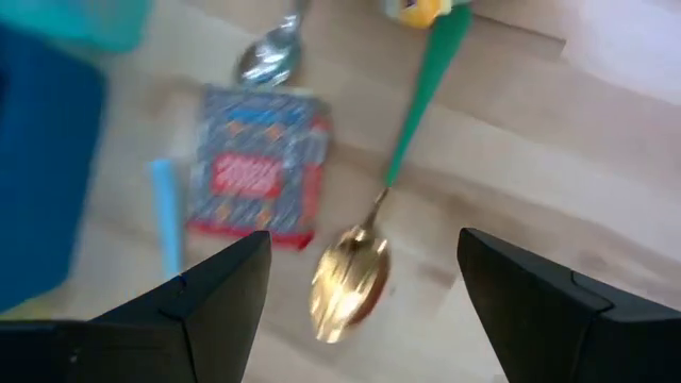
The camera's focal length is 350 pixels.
- Which is horizontally closer to the right edge of the image, the light blue stick seen at column 165, row 213 or the gold spoon seen at column 351, row 279?
[A] the gold spoon
[B] the light blue stick
- A
- If I tell someone standing where the camera is to look left of the gold spoon seen at column 351, row 279 to find the light blue stick seen at column 165, row 213, is that correct advice?
[A] yes
[B] no
- A
- With y growing downward, would a filter keeping objects whose y is smaller than the y of the light blue stick seen at column 165, row 213 keep the gold spoon seen at column 351, row 279?
[A] no
[B] yes
- A
